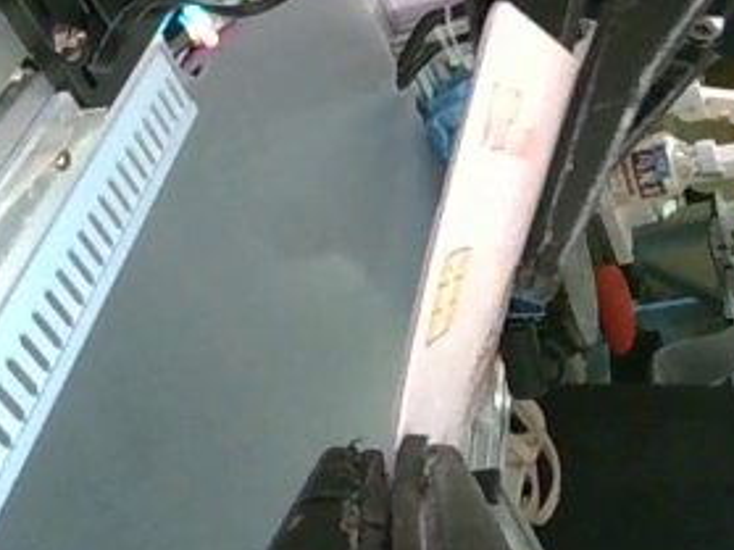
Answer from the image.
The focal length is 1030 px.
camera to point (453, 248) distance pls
~115 mm.
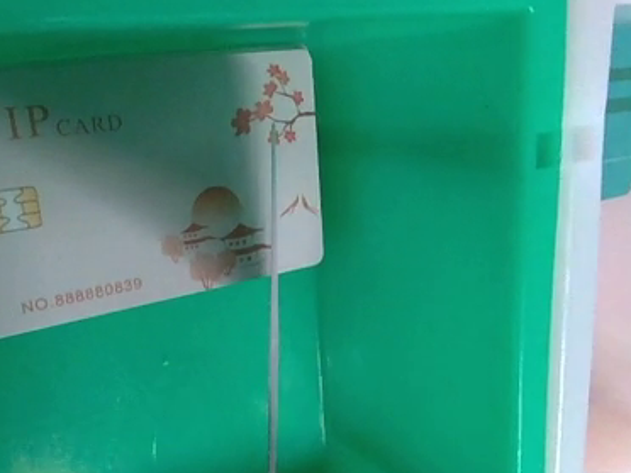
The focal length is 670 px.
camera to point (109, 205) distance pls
~144 mm.
